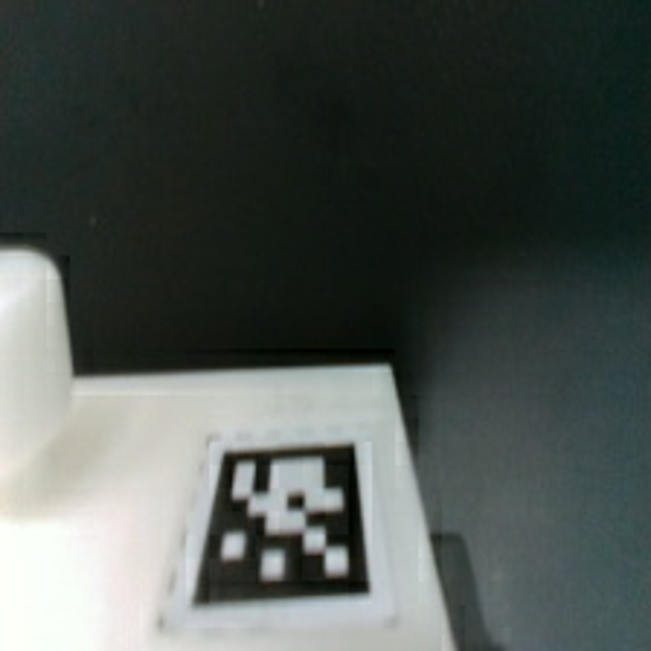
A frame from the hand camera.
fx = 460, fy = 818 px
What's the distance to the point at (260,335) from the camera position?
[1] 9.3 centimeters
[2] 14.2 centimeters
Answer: 1
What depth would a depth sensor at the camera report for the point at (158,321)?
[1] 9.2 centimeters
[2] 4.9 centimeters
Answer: 1
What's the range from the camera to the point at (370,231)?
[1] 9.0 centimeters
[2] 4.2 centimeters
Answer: 1
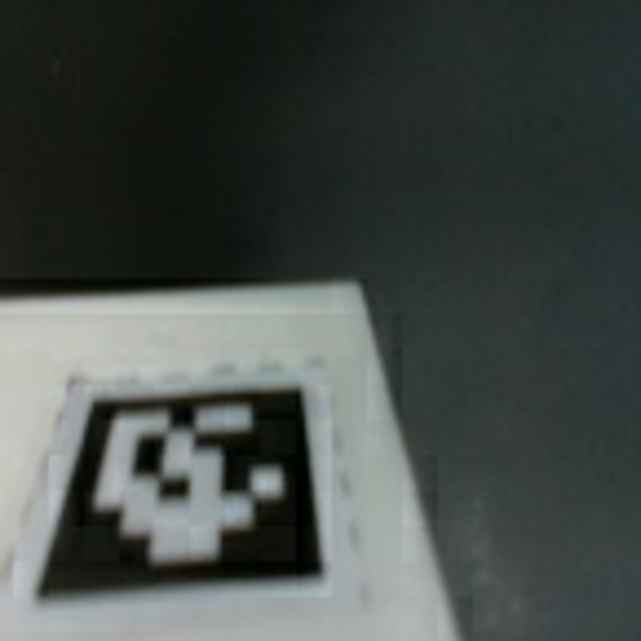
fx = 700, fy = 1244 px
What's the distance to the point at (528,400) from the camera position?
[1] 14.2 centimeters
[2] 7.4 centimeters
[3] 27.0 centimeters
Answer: 1
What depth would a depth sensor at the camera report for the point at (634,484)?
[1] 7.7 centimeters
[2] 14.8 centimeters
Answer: 2
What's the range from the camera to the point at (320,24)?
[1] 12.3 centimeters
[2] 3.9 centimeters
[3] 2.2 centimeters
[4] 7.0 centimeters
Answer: 1
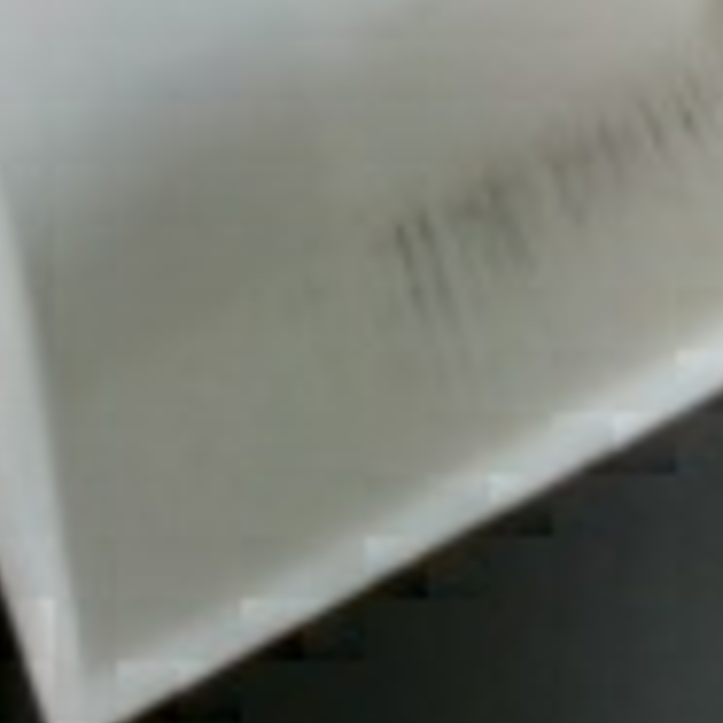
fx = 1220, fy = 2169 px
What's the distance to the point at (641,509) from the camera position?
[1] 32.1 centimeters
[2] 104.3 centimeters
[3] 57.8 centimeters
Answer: 1
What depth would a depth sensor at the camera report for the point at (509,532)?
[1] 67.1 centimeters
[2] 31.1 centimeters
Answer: 2
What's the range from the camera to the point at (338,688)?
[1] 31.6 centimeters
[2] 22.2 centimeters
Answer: 1
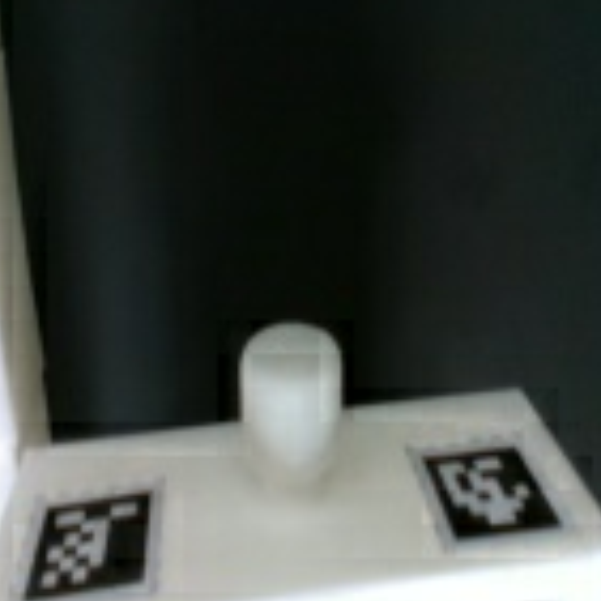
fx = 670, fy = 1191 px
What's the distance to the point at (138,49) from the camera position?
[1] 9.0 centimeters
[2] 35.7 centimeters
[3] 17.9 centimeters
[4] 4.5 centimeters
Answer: 3
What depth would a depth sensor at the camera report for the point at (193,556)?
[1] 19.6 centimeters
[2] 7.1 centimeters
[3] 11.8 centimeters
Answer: 3
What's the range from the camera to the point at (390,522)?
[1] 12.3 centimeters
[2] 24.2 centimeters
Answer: 1
